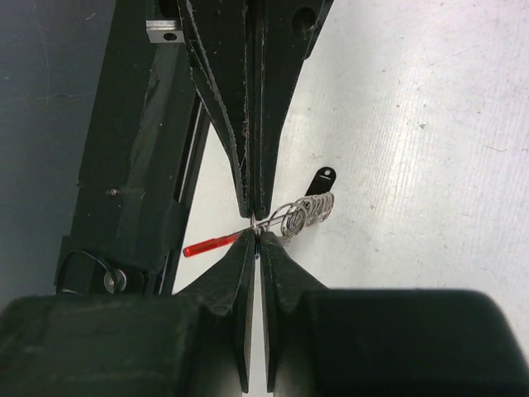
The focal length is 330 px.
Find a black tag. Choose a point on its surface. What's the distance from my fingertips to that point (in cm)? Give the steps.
Where the fingertips would meet: at (256, 238), depth ≈ 14.9 cm
Black tag: at (321, 179), depth ≈ 34.1 cm
Forward = object depth − fingertip depth = 34.1 − 14.9 = 19.2 cm
Right of the fingertips ≈ 6.5 cm
Down from the fingertips ≈ -3.8 cm
Distance = √(forward² + right² + down²) = √(19.2² + 6.5² + (-3.8)²) = 20.6 cm
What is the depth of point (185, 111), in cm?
38.1
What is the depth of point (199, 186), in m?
0.372
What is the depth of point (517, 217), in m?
0.301
